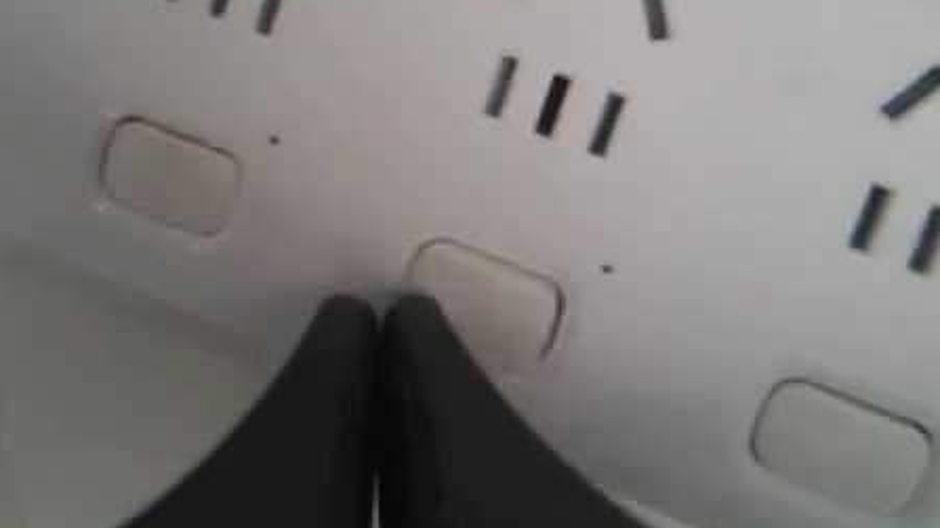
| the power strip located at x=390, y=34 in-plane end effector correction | 0.002 metres right and 0.041 metres up |
